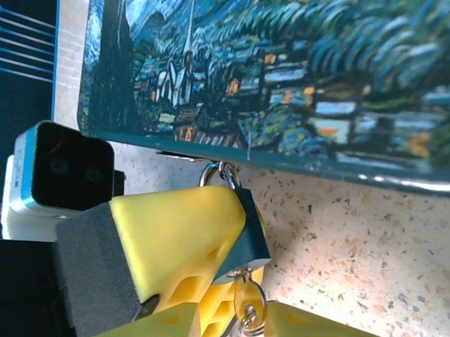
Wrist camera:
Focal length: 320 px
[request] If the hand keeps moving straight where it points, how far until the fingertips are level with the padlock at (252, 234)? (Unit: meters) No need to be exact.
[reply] about 0.02 m
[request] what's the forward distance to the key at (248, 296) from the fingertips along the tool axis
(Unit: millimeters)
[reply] about 11 mm
